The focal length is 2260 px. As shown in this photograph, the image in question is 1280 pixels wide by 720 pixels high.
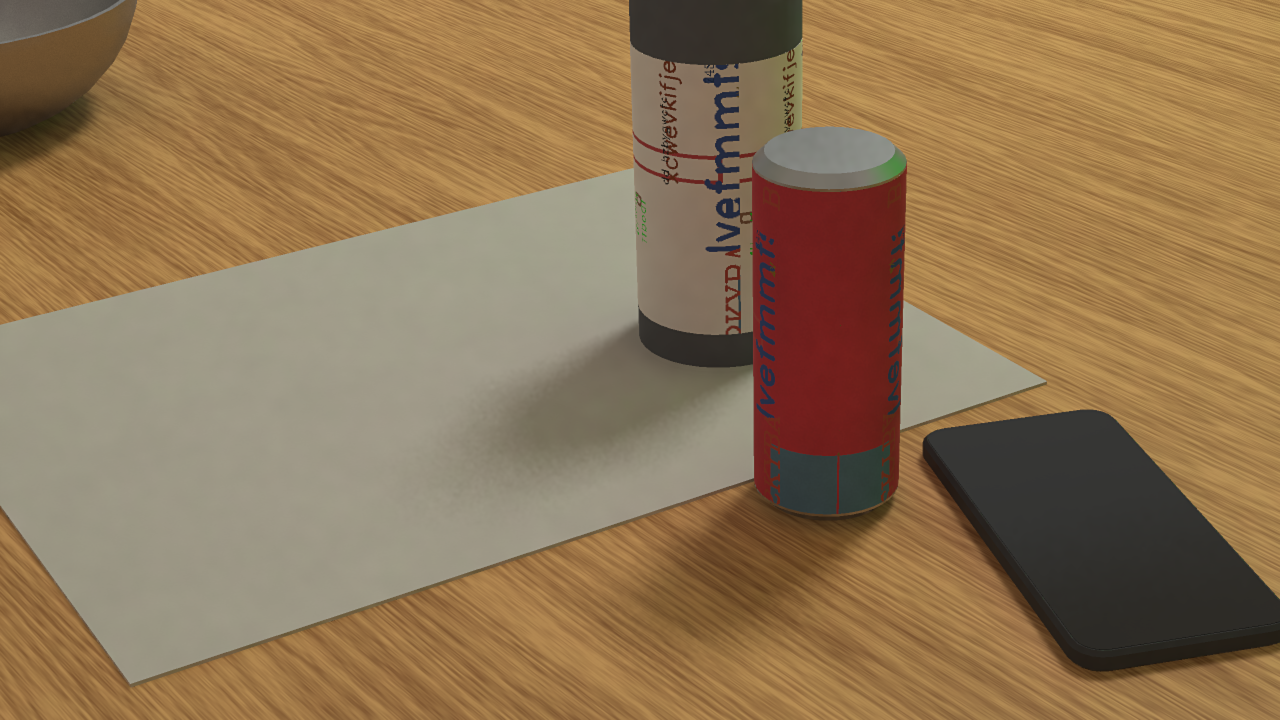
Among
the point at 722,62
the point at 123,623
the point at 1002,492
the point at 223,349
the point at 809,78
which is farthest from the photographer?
the point at 809,78

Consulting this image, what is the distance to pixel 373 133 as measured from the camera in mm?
1193

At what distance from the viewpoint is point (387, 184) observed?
1127mm

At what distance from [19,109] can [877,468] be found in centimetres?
56.5

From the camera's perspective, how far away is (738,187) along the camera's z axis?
35.24 inches

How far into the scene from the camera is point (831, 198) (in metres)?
0.756

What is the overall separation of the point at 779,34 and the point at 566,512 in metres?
0.205

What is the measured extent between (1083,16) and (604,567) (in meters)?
0.668

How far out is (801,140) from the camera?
2.577 ft

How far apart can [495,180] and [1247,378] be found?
15.57 inches

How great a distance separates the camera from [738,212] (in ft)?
2.952

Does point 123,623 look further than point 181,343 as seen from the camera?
No

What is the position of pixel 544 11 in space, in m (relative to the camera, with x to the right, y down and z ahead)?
(-0.058, -0.212, 1.376)

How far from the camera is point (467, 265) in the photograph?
1.030 metres

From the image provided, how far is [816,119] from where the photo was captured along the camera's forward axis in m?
1.193

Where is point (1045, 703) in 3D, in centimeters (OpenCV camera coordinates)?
(12.8, 10.8, 71.3)

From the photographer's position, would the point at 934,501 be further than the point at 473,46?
No
